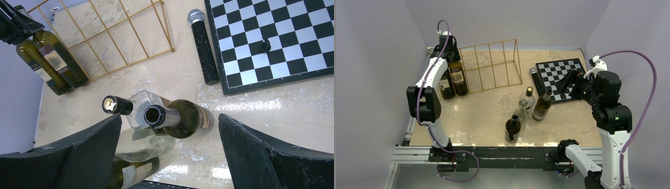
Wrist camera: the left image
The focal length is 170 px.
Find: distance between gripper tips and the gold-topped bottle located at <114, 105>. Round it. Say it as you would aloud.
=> Six inches
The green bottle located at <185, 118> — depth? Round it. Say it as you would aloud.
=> Twelve inches
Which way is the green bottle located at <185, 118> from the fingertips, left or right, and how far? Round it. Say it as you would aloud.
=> One inch to the right
